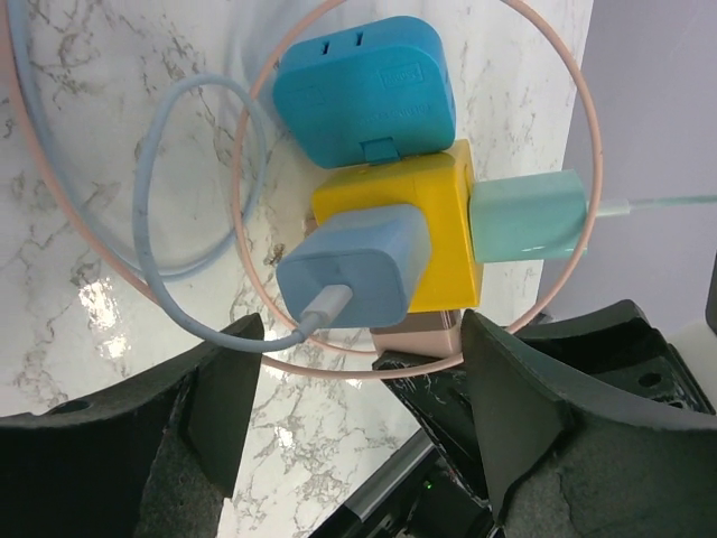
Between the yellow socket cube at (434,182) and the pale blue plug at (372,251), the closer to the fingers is the pale blue plug.
